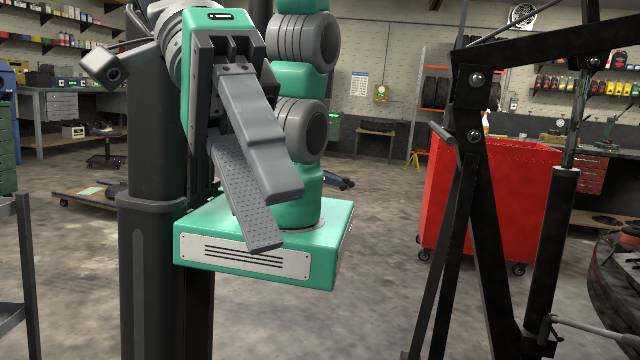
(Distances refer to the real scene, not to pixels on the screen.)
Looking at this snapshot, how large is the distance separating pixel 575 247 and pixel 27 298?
159.79 inches

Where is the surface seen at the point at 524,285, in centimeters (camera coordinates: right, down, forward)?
(142.9, 73.7, 280.2)

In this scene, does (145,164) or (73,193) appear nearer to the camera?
(145,164)

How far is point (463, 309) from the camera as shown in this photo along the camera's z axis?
240.7 cm

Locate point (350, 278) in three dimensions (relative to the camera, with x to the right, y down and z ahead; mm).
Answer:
(202, 654, 2662)

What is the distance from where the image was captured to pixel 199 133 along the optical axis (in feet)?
1.043

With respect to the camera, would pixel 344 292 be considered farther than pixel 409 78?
No

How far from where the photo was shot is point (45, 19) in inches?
211.28

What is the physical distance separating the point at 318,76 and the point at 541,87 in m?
7.189

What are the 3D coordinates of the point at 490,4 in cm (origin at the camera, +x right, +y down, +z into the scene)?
(284.4, -292.8, 669.1)

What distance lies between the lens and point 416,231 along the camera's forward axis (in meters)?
3.689

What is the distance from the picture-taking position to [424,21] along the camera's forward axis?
6.927 m

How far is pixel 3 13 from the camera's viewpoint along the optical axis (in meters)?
4.882

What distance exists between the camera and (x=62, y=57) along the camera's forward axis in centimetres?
582.6

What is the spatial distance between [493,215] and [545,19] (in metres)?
6.885

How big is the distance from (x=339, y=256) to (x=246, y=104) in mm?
473

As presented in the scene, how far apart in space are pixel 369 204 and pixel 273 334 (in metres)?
2.580

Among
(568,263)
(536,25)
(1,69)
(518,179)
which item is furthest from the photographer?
(536,25)

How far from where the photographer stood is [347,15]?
7.132 m

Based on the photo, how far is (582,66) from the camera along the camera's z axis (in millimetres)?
1041

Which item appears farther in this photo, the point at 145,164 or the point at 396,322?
the point at 396,322

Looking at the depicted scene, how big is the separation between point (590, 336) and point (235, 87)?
8.862ft

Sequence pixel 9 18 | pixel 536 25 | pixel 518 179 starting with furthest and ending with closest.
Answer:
pixel 536 25 > pixel 9 18 > pixel 518 179
